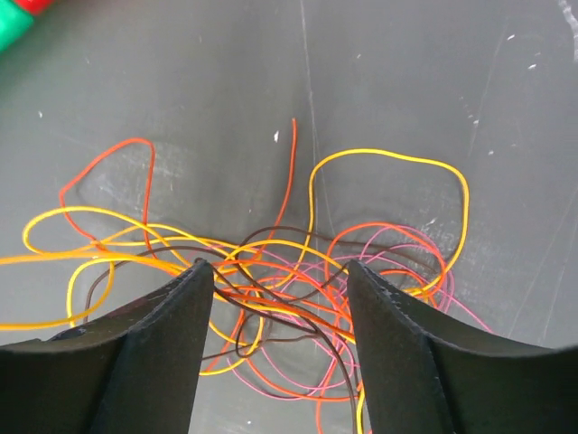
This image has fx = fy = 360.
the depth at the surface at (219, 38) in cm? 22.4 cm
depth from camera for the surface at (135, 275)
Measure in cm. 25.7 cm
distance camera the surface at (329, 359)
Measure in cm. 24.9 cm
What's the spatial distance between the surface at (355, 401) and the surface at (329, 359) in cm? 3.7 cm
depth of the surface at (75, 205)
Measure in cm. 25.4 cm
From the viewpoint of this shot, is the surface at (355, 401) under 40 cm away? yep
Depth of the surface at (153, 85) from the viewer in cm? 23.4 cm
